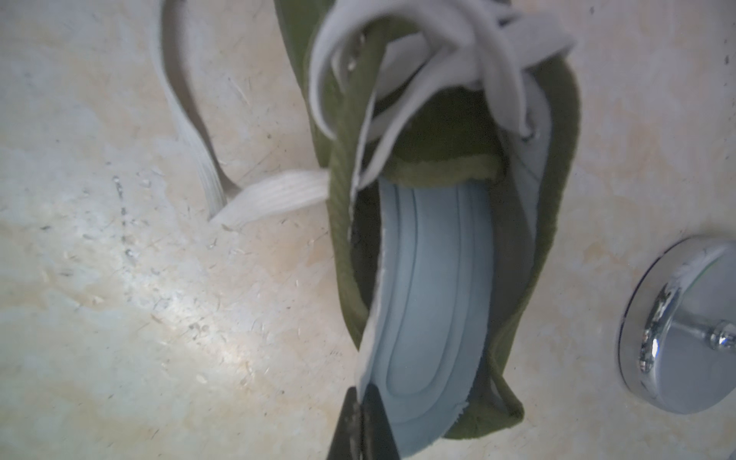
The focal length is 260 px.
Estimate depth: the spot at pixel x=265, y=310.
A) 6.8 cm
B) 31.2 cm
C) 14.6 cm
D) 3.2 cm

C

distance from camera to the spot at pixel x=92, y=379?
A) 13.2 cm
B) 7.8 cm

A

please estimate depth for the spot at pixel x=667, y=294
A) 33.3 cm
B) 20.7 cm
C) 12.8 cm
D) 8.0 cm

B

Find the distance between the spot at pixel x=578, y=247 and the camera.
A) 5.3 cm
B) 10.1 cm
C) 19.2 cm
D) 36.5 cm

C

Which sits closer to the camera, the spot at pixel x=263, y=21 or the spot at pixel x=547, y=346, in this frame?
A) the spot at pixel x=547, y=346
B) the spot at pixel x=263, y=21

B

How far is the spot at pixel x=71, y=304 from me, looking through this camera?
A) 4.2 cm
B) 7.2 cm
C) 12.4 cm
D) 21.4 cm

C

